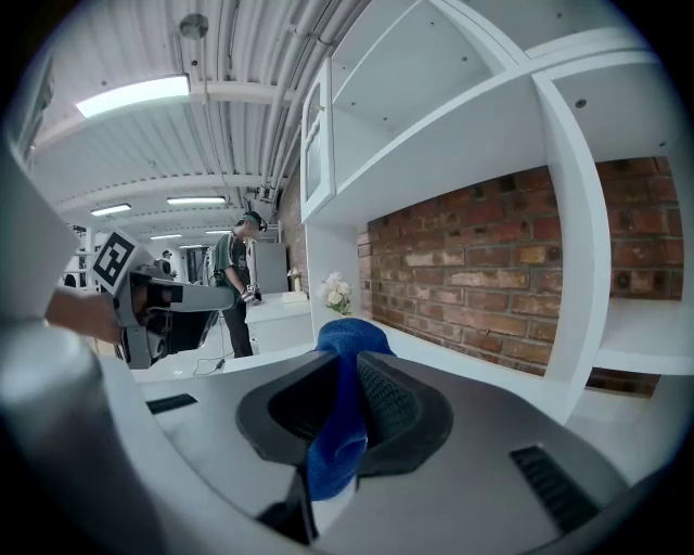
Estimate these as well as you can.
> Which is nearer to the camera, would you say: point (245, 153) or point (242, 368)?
point (242, 368)
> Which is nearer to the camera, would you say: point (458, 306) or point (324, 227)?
point (458, 306)
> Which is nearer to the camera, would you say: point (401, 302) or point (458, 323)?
point (458, 323)
